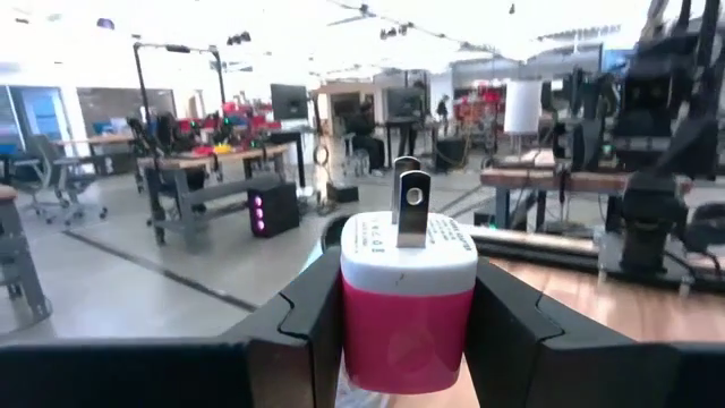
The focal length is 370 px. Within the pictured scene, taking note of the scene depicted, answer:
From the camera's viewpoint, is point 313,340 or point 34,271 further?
point 34,271

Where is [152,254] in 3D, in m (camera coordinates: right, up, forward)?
(-1.975, -0.438, 3.394)

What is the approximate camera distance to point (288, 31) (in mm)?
5004

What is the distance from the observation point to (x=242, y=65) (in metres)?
4.95

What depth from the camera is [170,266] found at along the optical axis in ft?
10.08

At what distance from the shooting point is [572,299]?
0.58m

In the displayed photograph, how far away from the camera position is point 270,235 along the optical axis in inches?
144.03

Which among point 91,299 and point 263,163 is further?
point 263,163

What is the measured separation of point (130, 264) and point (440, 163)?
13.261ft

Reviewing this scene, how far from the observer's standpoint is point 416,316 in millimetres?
79

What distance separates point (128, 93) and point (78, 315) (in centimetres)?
361.2

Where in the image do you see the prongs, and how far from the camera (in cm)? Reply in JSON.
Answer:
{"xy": [409, 204], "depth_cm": 8.3}

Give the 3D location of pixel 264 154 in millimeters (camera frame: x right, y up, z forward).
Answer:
(-1010, 530, 3702)

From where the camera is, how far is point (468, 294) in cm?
8.1

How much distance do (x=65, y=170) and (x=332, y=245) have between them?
5.38 meters

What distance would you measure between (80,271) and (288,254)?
1.74 metres

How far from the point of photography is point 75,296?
103.94 inches

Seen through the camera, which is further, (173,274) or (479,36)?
(479,36)
